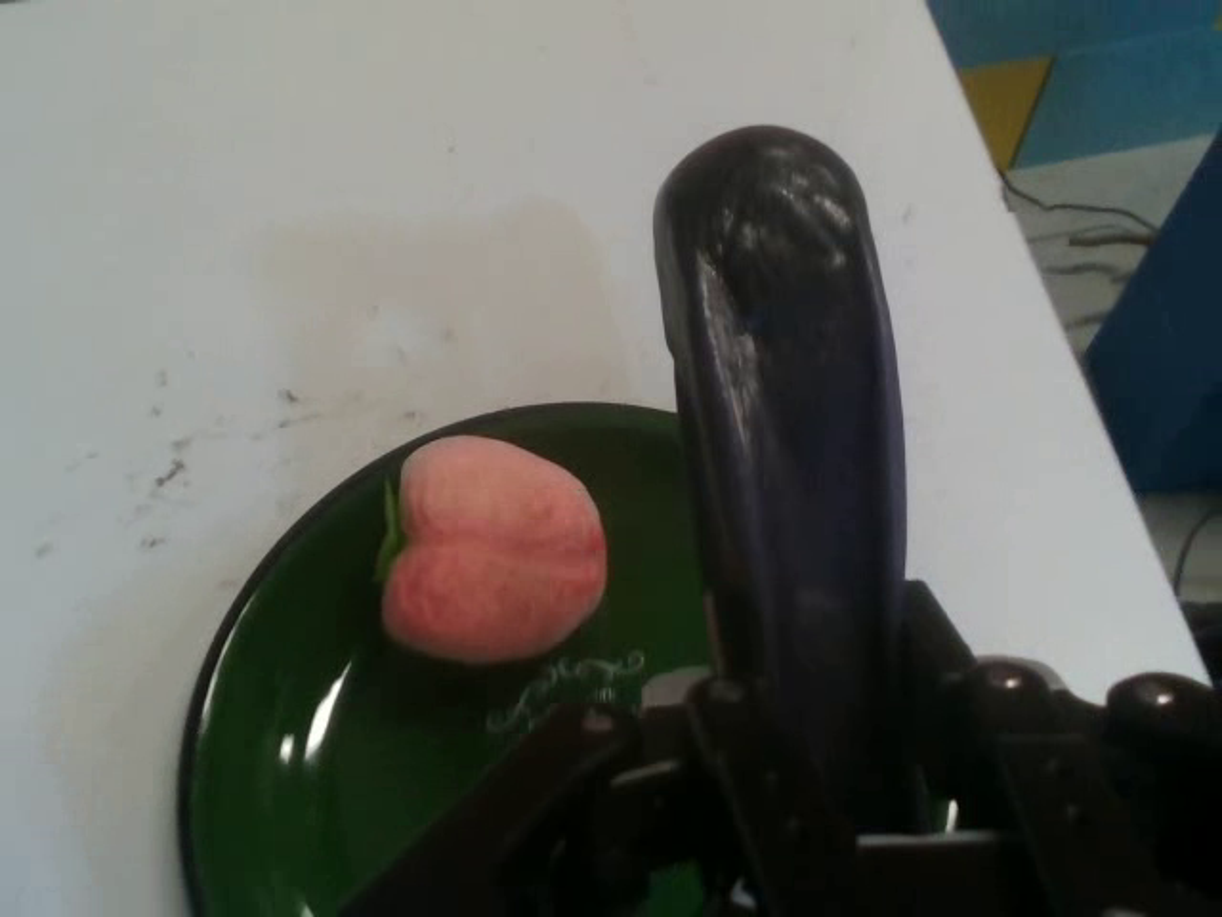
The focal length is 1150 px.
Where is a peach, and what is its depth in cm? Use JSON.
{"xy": [499, 574], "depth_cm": 33.6}
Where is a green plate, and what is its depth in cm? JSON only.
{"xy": [333, 740], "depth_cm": 35.5}
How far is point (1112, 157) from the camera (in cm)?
120.6
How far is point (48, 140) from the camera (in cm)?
47.6
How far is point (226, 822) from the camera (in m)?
0.329
